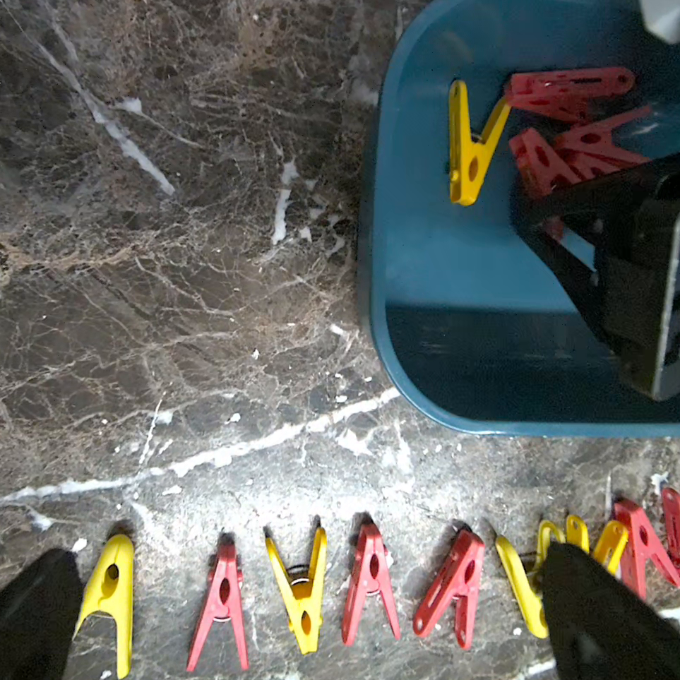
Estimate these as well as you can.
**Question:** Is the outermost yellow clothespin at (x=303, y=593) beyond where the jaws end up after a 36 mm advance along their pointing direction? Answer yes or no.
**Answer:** Yes

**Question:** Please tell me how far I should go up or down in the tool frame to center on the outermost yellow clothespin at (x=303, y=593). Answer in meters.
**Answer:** 0.141 m down

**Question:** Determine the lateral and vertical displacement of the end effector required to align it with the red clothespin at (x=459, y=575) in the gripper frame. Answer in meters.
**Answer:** 0.081 m right / 0.144 m down

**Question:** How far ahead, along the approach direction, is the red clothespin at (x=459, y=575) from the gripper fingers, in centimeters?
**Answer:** Approximately 9.6 cm

